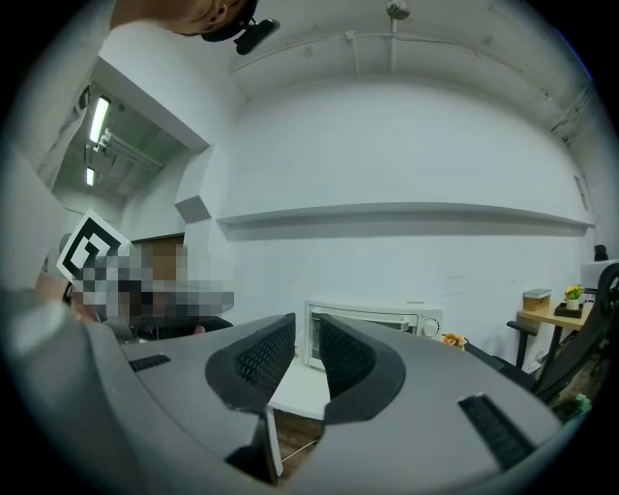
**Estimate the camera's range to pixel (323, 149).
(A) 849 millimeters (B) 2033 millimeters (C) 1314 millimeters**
A

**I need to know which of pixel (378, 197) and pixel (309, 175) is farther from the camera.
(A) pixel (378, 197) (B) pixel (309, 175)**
B

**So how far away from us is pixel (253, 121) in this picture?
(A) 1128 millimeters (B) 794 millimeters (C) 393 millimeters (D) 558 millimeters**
A

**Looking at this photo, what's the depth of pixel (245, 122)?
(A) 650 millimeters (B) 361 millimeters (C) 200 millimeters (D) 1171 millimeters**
D

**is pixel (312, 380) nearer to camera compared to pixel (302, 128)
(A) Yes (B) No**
A

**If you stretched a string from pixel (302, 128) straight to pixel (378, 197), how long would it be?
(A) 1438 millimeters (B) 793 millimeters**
B

